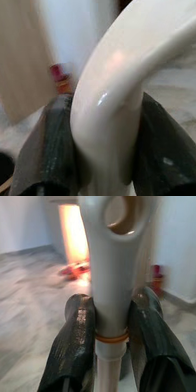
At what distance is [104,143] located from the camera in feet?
0.202

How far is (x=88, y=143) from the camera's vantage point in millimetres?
62

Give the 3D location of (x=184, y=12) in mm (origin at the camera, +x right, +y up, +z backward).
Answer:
(29, 30, -79)

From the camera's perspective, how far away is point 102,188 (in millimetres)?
72

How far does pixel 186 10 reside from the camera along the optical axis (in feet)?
0.258

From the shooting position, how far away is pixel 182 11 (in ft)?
0.262

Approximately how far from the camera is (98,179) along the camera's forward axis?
70mm

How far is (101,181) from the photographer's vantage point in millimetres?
70

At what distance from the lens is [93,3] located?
957 mm

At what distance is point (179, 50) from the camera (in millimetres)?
83
